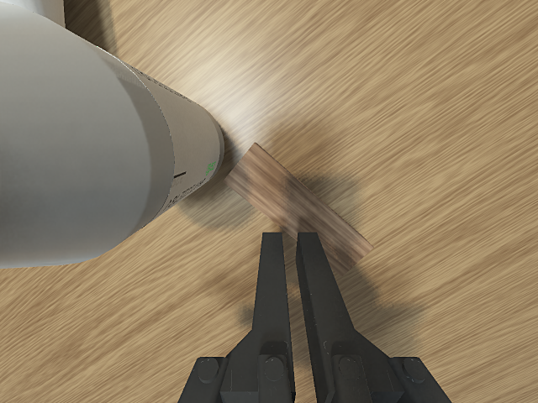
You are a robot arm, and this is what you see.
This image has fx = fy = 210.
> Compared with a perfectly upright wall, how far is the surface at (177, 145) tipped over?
Around 0°
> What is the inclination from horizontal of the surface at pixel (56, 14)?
Around 74°
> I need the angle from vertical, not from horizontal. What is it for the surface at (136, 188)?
Around 29°
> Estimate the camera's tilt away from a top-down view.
Around 16°
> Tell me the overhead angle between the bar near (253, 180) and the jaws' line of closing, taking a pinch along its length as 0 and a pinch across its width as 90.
Around 41°
